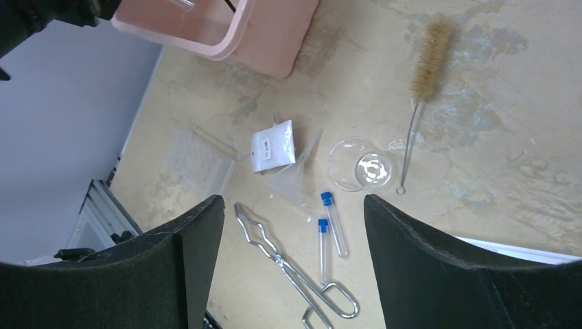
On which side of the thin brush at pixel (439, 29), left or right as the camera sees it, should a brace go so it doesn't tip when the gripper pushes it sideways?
right

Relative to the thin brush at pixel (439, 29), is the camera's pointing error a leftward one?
yes

